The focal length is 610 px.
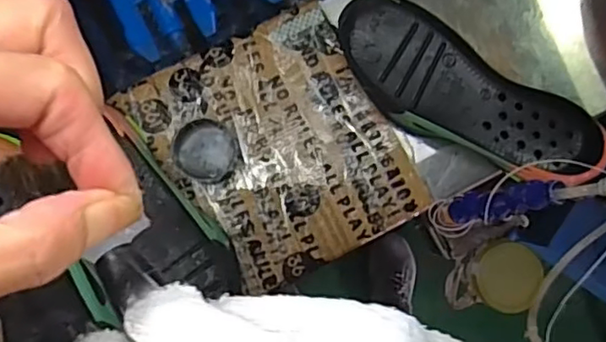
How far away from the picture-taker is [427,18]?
59.6 centimetres

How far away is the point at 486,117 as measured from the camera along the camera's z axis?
589 mm

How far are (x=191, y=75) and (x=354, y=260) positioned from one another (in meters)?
0.785

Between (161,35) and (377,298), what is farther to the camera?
(377,298)

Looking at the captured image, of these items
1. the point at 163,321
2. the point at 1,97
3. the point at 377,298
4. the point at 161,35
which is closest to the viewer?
the point at 1,97

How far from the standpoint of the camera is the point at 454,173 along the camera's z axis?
1.977 ft

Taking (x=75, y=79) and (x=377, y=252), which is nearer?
(x=75, y=79)

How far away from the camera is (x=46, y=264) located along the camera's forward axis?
16.2cm

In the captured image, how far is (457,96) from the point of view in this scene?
0.595m

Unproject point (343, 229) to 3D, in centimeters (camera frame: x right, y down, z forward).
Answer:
(4.1, 5.8, 60.0)

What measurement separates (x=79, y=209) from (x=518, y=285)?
1.781 ft

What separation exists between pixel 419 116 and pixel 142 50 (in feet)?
0.977

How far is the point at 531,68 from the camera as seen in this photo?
1.996 ft

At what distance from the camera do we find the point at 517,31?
613mm

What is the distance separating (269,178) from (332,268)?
74.7 centimetres

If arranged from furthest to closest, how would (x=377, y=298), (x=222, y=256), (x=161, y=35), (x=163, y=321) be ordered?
1. (x=377, y=298)
2. (x=161, y=35)
3. (x=222, y=256)
4. (x=163, y=321)

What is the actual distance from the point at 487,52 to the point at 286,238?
280mm

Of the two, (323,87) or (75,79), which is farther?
(323,87)

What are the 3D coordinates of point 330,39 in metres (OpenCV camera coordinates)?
(0.029, -0.133, 0.614)

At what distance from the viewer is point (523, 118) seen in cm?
58.4

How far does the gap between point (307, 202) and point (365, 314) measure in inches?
16.07

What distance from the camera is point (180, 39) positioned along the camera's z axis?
25.44 inches

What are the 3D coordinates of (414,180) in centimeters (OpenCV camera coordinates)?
(11.2, 1.0, 60.4)
